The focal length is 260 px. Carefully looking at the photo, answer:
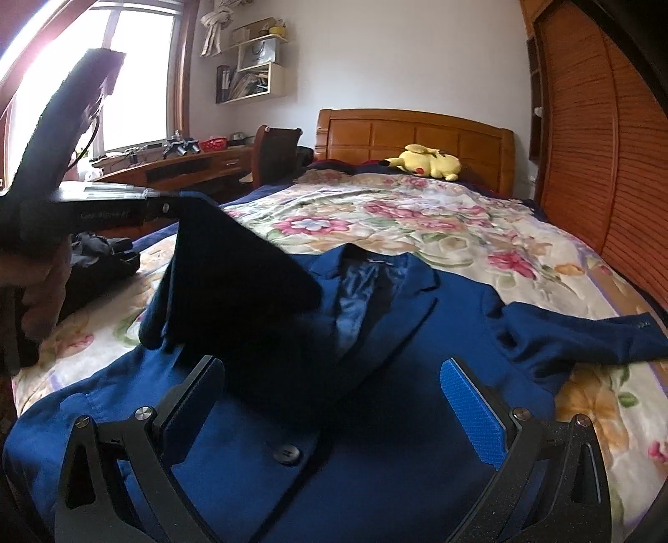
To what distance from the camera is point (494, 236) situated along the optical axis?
64.1cm

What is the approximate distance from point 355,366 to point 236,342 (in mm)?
130

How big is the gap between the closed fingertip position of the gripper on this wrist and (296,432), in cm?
9.6

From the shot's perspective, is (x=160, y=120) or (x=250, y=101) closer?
(x=160, y=120)

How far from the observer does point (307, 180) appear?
135.2cm

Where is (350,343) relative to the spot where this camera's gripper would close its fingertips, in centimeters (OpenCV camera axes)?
(2.0, 2.7, 14.8)

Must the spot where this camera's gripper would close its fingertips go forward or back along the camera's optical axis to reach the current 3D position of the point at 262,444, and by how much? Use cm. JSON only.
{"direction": "forward", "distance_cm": 3.4}

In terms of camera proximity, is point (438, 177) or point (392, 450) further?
point (438, 177)

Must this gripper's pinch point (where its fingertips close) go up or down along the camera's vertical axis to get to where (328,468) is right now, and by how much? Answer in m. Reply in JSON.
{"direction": "down", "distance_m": 0.093}

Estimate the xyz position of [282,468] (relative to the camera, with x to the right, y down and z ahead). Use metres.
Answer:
(-0.034, 0.128, 0.144)

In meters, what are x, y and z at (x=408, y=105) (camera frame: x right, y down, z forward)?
(0.536, -1.250, 1.426)

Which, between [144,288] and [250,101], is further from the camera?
[250,101]

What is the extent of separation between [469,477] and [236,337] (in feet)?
0.854

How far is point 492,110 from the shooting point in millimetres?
1208

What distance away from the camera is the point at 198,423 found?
7.9cm

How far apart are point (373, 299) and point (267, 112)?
209.2 cm

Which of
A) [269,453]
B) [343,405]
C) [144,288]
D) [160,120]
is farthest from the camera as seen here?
[160,120]

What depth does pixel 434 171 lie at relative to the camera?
4.273 feet

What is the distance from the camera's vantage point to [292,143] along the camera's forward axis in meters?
1.367

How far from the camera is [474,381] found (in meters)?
0.085

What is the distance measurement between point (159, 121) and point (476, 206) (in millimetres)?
2058

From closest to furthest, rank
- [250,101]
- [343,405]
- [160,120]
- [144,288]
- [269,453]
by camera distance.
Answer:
1. [269,453]
2. [343,405]
3. [144,288]
4. [160,120]
5. [250,101]

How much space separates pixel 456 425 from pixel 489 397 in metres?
0.133

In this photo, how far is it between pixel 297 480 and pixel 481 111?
203.0 cm

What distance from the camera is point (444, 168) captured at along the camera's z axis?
128.2 cm

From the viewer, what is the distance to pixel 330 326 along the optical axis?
30.5 cm

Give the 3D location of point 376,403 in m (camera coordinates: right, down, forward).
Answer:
(0.040, 0.105, 0.209)
